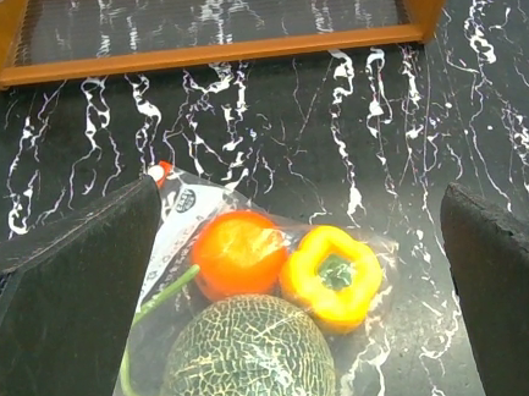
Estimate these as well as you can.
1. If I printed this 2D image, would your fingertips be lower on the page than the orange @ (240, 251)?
no
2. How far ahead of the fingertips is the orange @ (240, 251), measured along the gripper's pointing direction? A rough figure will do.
about 8 cm
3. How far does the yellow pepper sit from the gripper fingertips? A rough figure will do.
about 22 cm
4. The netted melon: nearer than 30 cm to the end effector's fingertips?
yes
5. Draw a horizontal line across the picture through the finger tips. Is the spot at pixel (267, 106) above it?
yes
